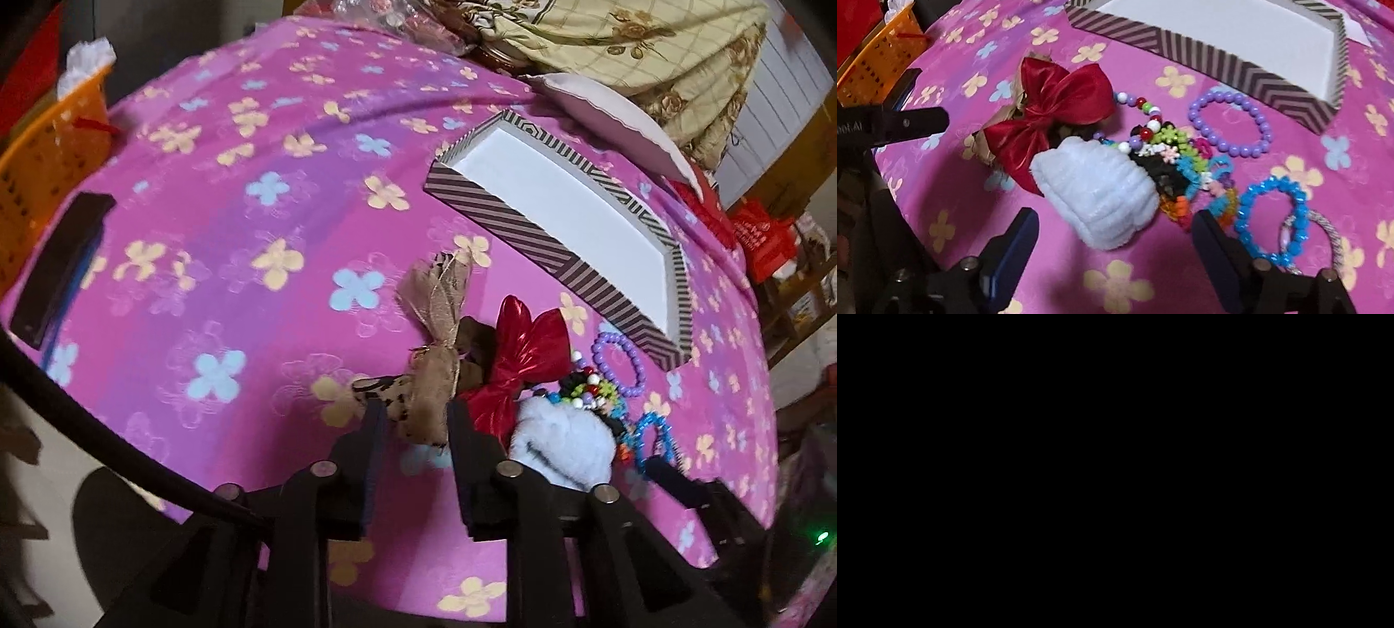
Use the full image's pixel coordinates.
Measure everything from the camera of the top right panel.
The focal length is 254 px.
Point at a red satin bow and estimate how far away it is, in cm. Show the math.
Location: (1058, 107)
Edge pixels: (998, 164), (1088, 63)
Apparent size = √((1088 − 998)² + (164 − 63)²) = 135 px
True size ≈ 10.5 cm
Depth = focal length × true size / apparent size = 254 × 10.5 / 135 = 19.8 cm
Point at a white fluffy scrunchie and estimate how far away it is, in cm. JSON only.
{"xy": [1101, 188], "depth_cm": 14.3}
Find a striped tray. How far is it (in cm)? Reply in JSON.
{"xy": [1189, 43], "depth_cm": 20.8}
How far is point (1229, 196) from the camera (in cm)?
15.8
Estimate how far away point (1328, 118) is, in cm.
15.1
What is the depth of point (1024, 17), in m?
0.377
